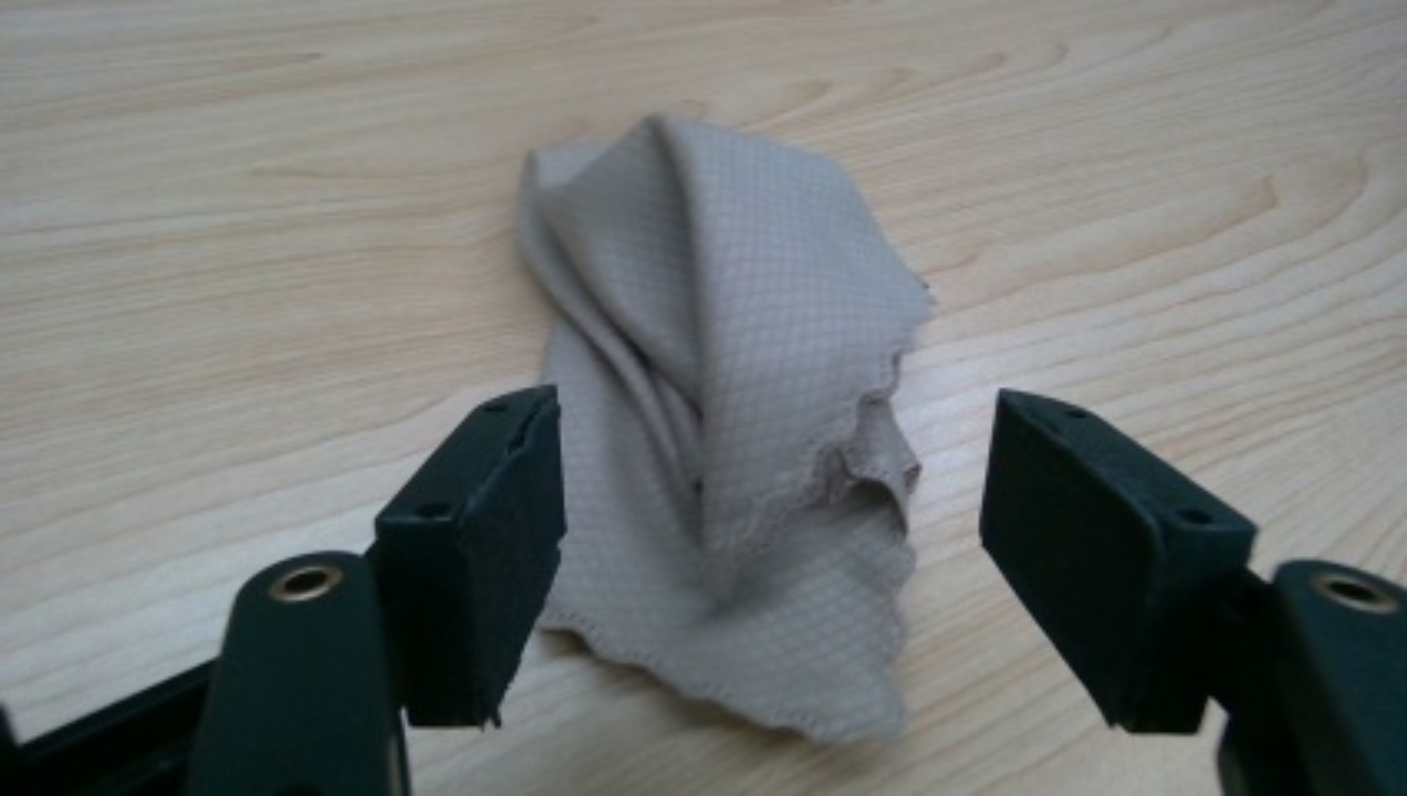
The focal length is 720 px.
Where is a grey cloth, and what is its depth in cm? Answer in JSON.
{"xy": [731, 286], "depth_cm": 13.5}
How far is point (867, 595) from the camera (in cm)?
14.2
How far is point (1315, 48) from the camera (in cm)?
32.7
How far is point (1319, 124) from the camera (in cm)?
28.6
